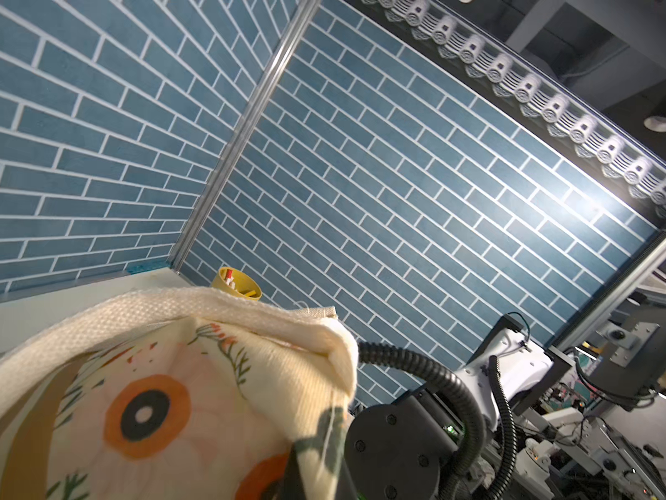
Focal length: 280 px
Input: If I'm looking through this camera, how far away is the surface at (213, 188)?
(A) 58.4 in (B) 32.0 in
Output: (B)
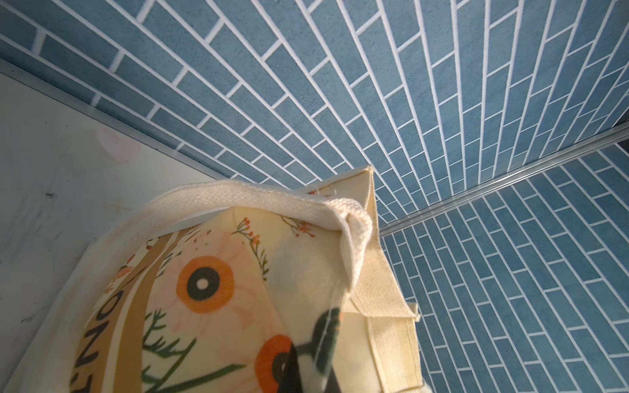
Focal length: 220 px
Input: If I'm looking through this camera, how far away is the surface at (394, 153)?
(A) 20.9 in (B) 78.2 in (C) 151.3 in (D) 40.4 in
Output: (A)
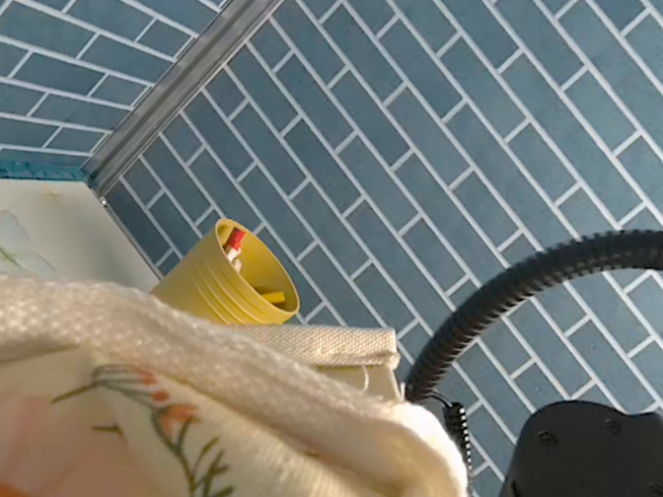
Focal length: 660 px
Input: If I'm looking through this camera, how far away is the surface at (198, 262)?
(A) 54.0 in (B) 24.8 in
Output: (B)
